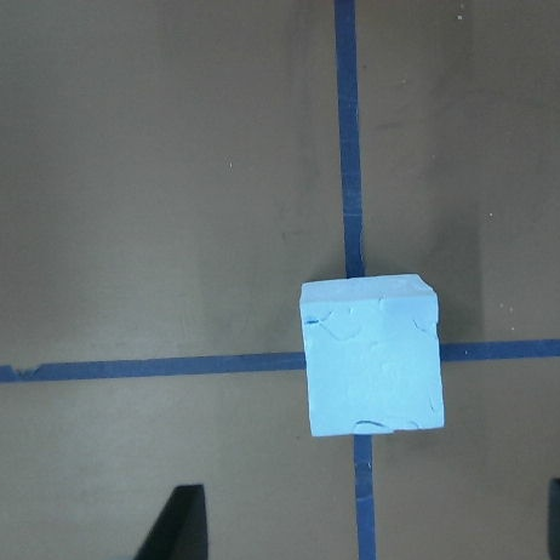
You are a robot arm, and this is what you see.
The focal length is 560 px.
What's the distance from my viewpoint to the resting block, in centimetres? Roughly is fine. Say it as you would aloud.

Twenty-four centimetres.

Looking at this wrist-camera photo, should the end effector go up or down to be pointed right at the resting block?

Up.

